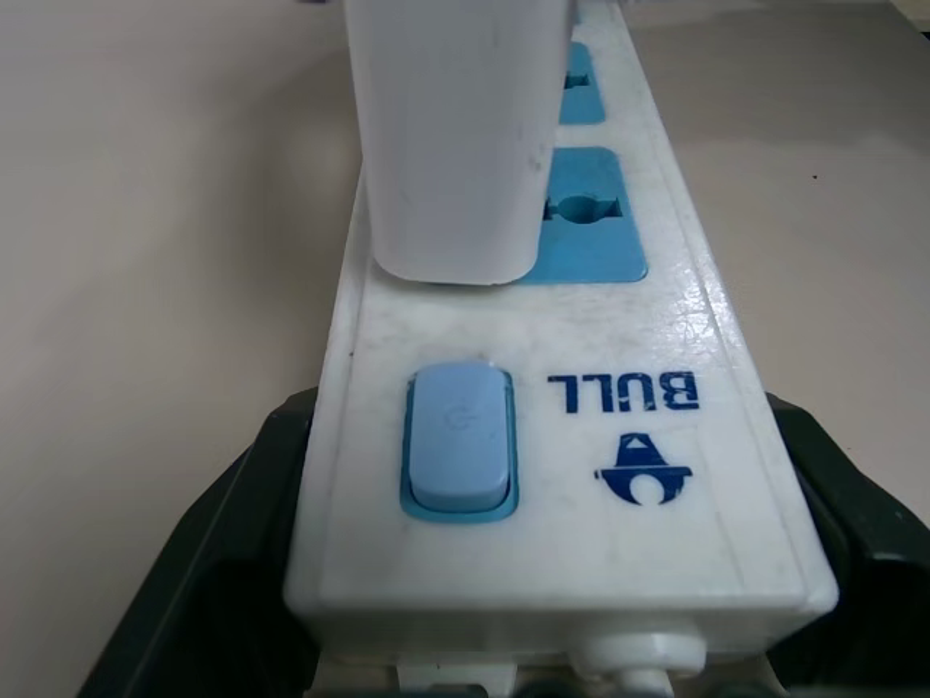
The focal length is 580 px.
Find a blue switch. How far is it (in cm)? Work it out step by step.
Position in the image: (459, 447)
Opposite edges: (459, 362), (459, 521)
Span in pixels = 521 - 362 = 159 px
Actual span ~ 1.9 cm
Depth = focal length * actual span / span in pixels = 580 * 1.9 / 159 = 6.9 cm
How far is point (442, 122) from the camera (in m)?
0.064
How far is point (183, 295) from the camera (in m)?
0.118
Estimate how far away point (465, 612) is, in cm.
5.8
